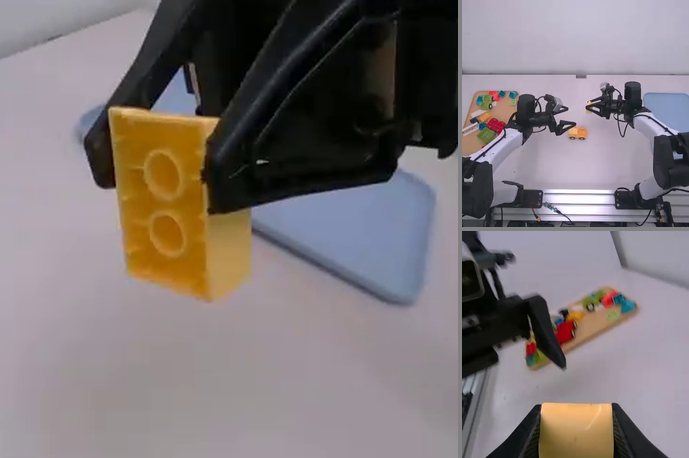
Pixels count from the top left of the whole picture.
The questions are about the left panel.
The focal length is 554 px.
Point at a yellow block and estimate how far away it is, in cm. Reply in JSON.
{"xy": [167, 215], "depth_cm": 13.2}
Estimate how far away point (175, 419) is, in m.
0.355
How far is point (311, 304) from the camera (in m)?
0.481
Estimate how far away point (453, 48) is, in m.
0.153
